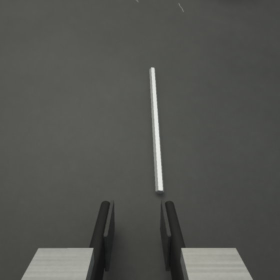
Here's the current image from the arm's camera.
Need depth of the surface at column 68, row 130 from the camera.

4.8 in

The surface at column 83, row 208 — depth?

4.0 in

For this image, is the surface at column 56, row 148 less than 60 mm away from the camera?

Nope

